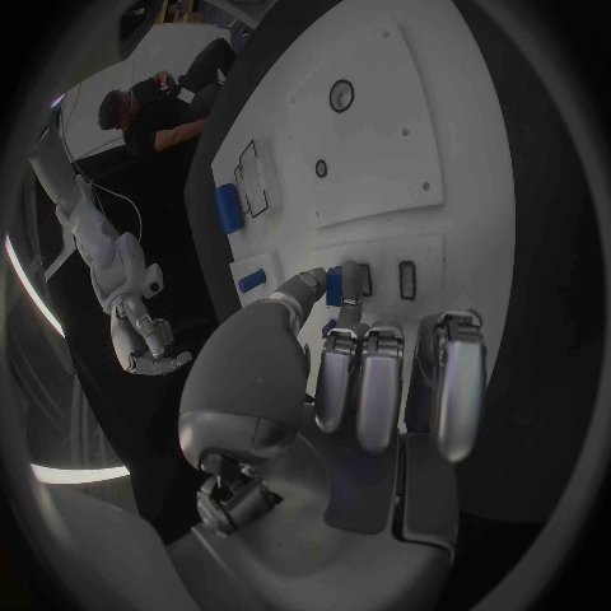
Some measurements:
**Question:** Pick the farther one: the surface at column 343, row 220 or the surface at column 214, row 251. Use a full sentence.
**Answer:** For the surface at column 343, row 220 versus the surface at column 214, row 251, the deeper object is the surface at column 214, row 251.

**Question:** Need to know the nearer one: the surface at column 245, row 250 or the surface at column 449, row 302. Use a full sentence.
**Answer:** Out of the surface at column 245, row 250 and the surface at column 449, row 302, closest to the camera is the surface at column 449, row 302.

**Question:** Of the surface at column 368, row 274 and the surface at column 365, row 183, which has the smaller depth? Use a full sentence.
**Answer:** Checking the surface at column 368, row 274 against the surface at column 365, row 183, the one with less depth is the surface at column 365, row 183.

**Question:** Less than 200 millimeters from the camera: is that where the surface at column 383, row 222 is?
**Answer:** yes

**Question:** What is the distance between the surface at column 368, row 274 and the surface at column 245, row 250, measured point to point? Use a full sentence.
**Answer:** Measured point to point, the surface at column 368, row 274 and the surface at column 245, row 250 are 224 millimeters apart.

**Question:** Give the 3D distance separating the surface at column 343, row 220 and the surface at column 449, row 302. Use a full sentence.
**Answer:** The distance of the surface at column 343, row 220 from the surface at column 449, row 302 is about 98 millimeters.

